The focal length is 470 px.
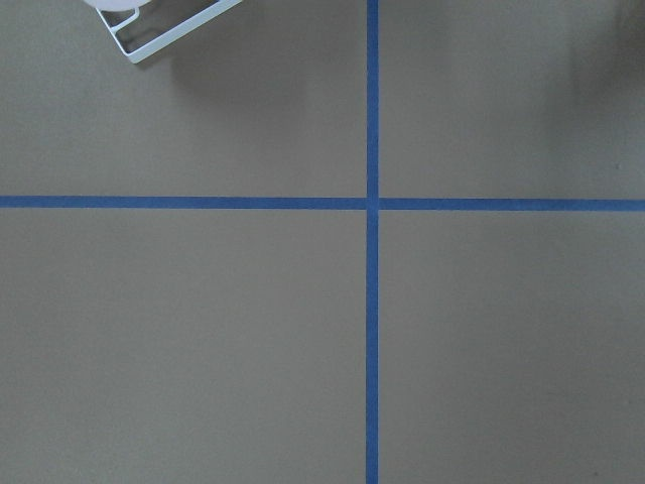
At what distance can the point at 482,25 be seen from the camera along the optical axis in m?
0.399

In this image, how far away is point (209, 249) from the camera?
1.258 feet

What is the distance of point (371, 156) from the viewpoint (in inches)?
15.35

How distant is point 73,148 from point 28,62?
0.086m

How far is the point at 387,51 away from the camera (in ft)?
1.303

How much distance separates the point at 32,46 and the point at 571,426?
544mm

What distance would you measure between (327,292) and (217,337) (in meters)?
0.095

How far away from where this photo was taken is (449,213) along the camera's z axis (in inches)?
15.19

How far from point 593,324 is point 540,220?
0.093m

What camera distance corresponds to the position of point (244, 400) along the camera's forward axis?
37.4 centimetres

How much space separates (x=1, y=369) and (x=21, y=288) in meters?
0.066

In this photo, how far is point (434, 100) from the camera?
393mm

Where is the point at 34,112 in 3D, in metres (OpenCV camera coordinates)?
(-0.242, -0.111, 0.393)

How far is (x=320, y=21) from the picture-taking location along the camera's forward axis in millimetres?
399

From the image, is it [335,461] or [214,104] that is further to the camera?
[214,104]

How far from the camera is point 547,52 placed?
39.7 cm

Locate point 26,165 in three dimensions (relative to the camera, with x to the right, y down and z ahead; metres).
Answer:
(-0.247, -0.066, 0.389)

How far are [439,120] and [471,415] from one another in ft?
0.792

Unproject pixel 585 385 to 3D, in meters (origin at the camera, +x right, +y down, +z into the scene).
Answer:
(0.209, 0.112, 0.372)

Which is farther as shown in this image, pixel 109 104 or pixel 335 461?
pixel 109 104
